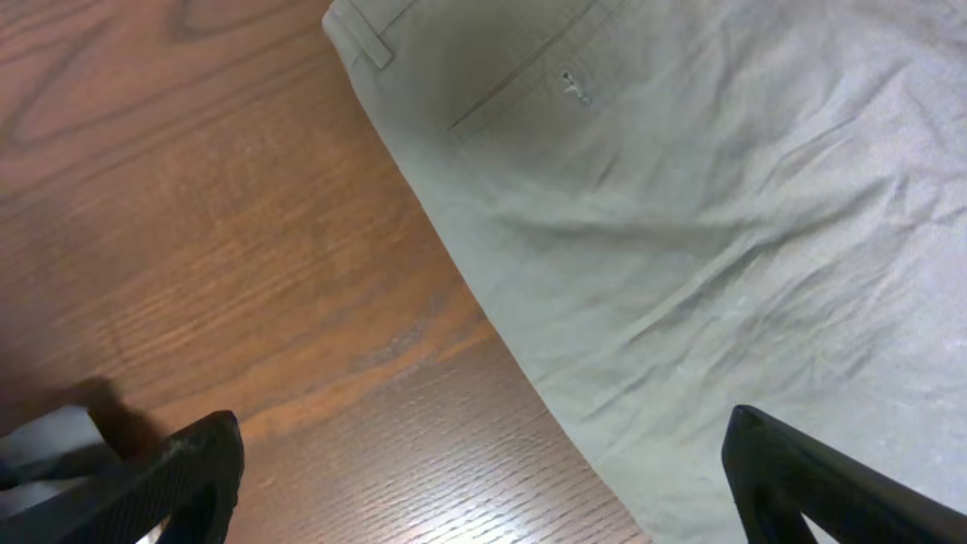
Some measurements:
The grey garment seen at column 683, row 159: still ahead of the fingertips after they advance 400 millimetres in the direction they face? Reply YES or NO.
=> NO
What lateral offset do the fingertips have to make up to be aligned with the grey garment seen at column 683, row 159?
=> Just about 0.104 metres to the right.
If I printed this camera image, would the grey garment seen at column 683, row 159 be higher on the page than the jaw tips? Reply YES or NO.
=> YES.
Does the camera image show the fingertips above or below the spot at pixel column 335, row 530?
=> The fingertips appear above the spot at pixel column 335, row 530 in the camera image.
